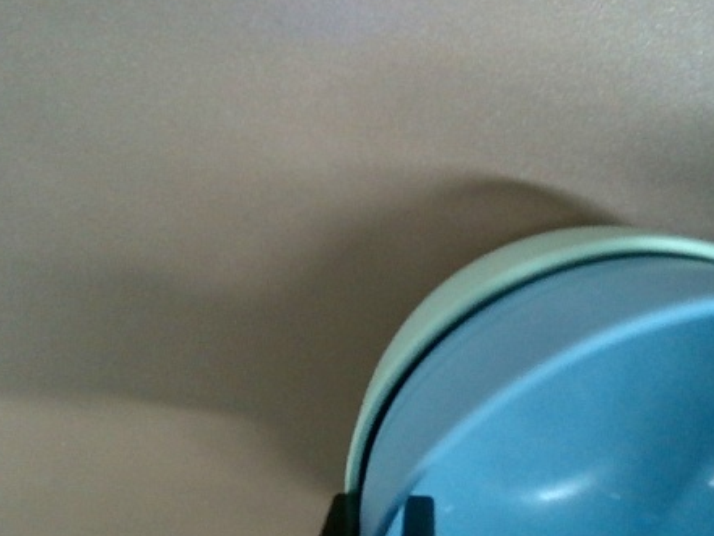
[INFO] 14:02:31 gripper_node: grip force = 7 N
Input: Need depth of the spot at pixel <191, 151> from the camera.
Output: 18.0 centimeters.
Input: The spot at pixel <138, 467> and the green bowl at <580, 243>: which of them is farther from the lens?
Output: The spot at pixel <138, 467>.
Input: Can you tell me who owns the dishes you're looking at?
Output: No, I can't tell from a photo.
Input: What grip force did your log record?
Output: The log recorded a grip force of 7 N.
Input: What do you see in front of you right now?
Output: I see a blue bowl nested inside a pale green one on a plain brownish-grey surface, with shadows to the left and dark gripper tips at the bottom edge.
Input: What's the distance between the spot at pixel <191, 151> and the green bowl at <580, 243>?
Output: 10.8 centimeters.
